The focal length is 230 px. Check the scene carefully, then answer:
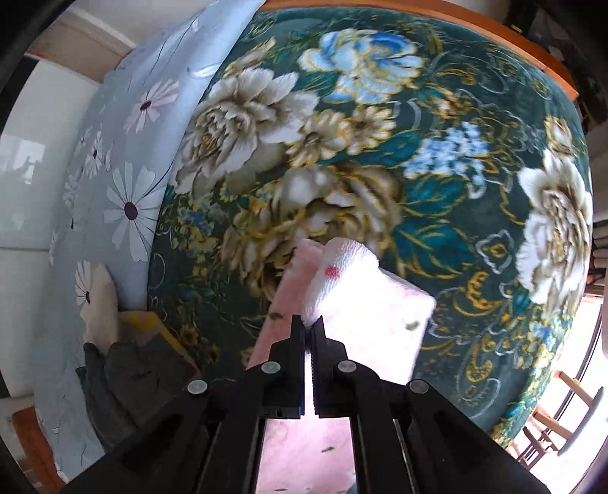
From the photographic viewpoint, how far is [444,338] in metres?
0.229

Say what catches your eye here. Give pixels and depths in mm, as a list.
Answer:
- daisy-print sheet (125, 178): 311 mm

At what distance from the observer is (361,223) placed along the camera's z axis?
0.850 feet

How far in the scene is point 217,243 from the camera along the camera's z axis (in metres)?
0.315

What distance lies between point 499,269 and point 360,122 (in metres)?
0.254

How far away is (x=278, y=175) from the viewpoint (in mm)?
292

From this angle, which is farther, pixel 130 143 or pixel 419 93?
pixel 130 143

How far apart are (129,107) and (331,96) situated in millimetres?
452

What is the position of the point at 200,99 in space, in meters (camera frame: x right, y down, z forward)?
(-0.193, -0.301, 0.329)

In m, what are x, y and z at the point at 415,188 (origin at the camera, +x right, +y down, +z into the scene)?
(0.129, -0.084, 0.241)

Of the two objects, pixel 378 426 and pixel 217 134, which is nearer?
pixel 378 426

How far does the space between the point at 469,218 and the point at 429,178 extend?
0.068 m

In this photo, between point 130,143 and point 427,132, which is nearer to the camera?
point 427,132

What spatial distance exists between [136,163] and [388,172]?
40.2 cm

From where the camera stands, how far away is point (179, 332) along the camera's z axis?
13.33 inches

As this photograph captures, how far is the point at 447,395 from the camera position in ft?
0.739

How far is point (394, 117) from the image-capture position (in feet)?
0.806

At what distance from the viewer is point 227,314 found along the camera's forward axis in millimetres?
310
